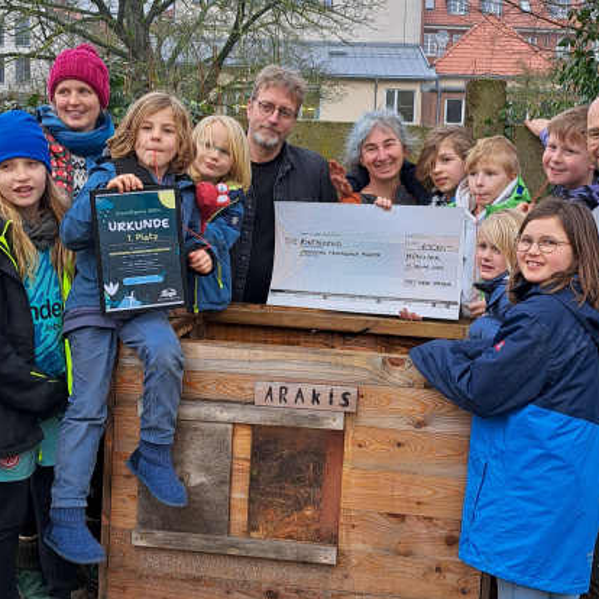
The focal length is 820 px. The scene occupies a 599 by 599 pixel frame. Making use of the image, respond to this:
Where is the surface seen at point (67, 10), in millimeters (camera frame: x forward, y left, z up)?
(16011, 4649, 5784)

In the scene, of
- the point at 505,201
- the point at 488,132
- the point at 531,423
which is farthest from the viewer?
the point at 488,132

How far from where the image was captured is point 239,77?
14.7m

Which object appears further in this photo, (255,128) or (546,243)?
(255,128)

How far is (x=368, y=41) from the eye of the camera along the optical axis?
146 ft

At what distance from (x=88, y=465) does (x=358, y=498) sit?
94 centimetres

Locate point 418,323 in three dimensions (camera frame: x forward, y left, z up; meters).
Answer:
(3.44, -0.50, -0.10)

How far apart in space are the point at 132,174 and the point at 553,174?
1777mm

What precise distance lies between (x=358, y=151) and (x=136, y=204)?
1.42 m

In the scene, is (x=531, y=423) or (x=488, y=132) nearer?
(x=531, y=423)

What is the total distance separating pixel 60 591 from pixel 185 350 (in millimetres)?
1336

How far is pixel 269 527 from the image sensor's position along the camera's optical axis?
115 inches

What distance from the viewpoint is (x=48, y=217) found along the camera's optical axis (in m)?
2.98

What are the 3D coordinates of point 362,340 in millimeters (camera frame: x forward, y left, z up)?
(3630, -275, -180)

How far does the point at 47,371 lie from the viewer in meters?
2.92

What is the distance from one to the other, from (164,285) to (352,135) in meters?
1.49

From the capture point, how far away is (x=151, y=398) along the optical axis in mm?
2763

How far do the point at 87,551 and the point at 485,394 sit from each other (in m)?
1.42

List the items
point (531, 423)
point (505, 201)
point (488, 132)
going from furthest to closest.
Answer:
point (488, 132)
point (505, 201)
point (531, 423)

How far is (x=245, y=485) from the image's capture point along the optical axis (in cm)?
290

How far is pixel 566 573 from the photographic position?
8.36ft

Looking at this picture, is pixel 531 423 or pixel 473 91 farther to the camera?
pixel 473 91

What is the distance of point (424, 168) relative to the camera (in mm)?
3793
